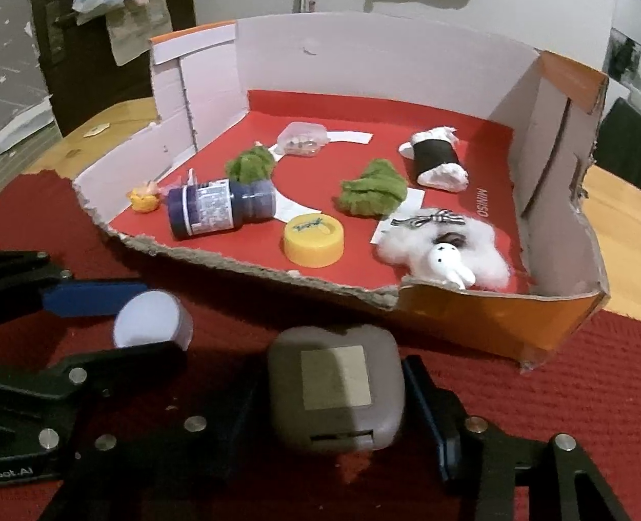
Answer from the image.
[request] 4.7 centimetres: is pixel (575, 114) farther than that from the camera? Yes or no?
[reply] Yes
[request] Report the depth value at the grey-brown rounded case. [cm]
Answer "N/A" if you can't see it.
[reply] 9.0 centimetres
